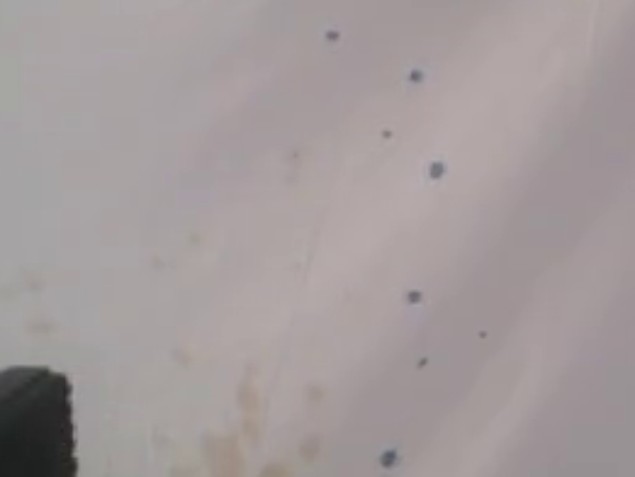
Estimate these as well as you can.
How far does the point at [164, 198] lie from the point of view of this shot? In inches, please. Answer in JSON.
Answer:
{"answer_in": 30.5}
Give me the range from the camera to the point at [8, 458]. In inches, please. Answer in JSON.
Answer:
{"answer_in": 4.3}
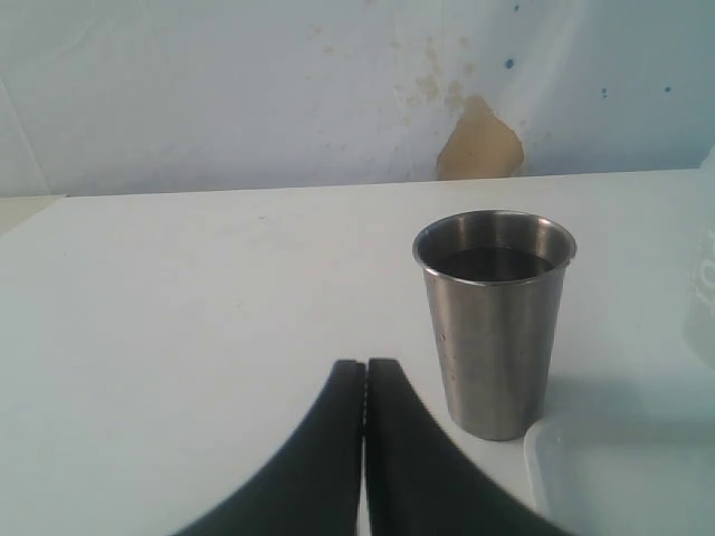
How far does the tumbler at pixel [494, 324] lie from the point of view of this shot? In inches, please. Answer in JSON.
Answer:
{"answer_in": 11.5}
Give me the range from the camera to the point at [311, 87]. In inches, please. Answer in JSON.
Answer:
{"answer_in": 29.2}
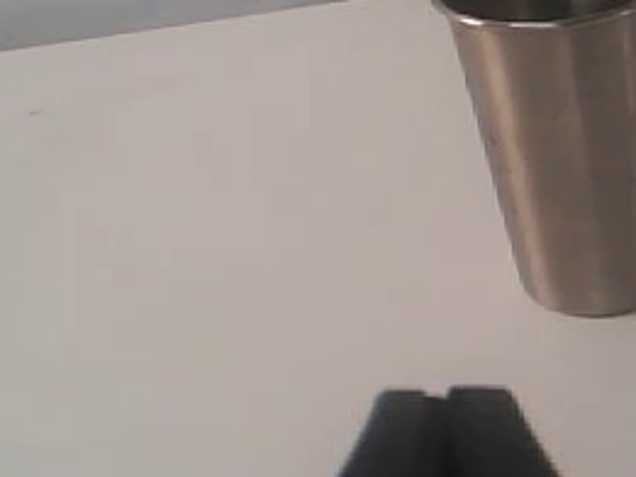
How far does the point at [420, 13] lie from the point of view of this shot? In inches, please. Answer in JSON.
Answer:
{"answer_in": 27.9}
Give me the range from the camera to the steel tumbler at pixel [573, 115]. In inches, please. Answer in JSON.
Answer:
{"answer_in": 15.0}
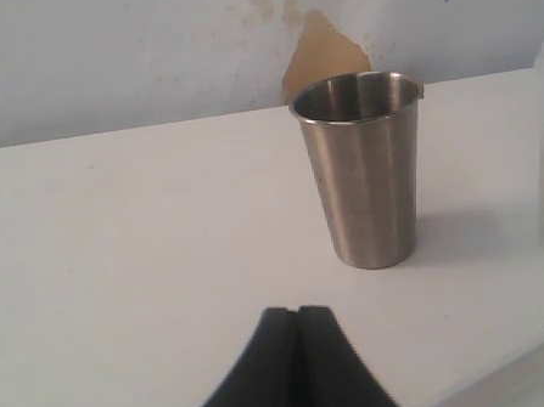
How far does the point at [108, 102] lie from the point of view of this shot? In inches, please. Answer in JSON.
Answer:
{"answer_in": 31.7}
Give me the range from the camera to the point at [33, 355]. In inches, please. Answer in JSON.
Answer:
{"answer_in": 16.9}
